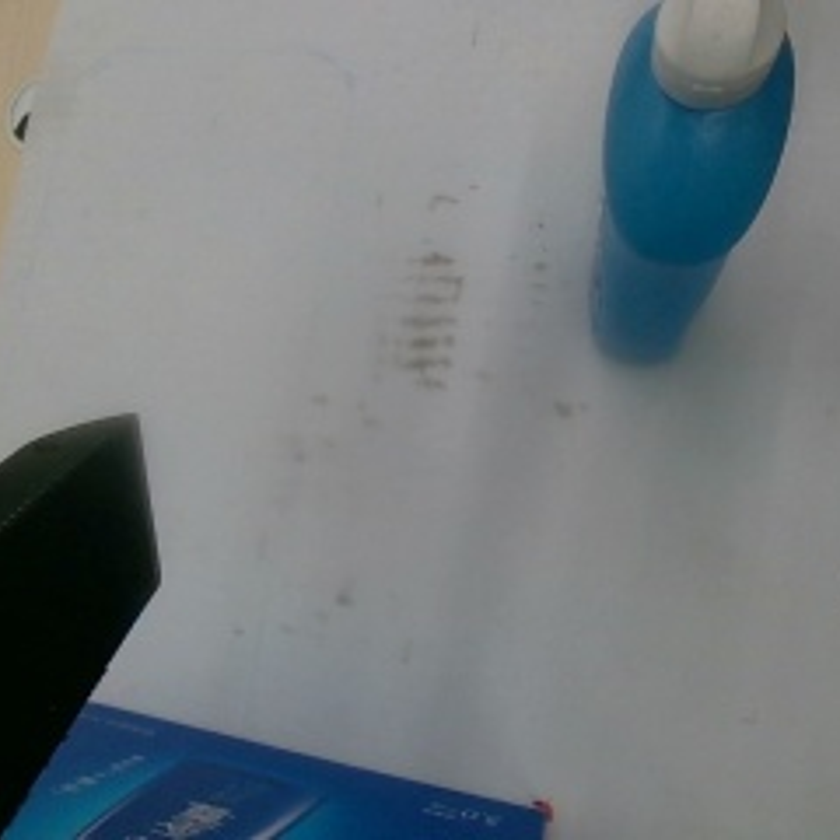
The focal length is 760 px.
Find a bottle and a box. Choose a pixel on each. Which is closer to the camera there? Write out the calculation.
Bottle: pixel (701, 82), depth ≈ 20.1 cm
Box: pixel (145, 778), depth ≈ 30.5 cm
Depths: 20.1 < 30.5
Closer to the camera: bottle
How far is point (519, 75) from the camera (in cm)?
41.0
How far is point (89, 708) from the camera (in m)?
0.38
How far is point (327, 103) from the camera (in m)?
0.43
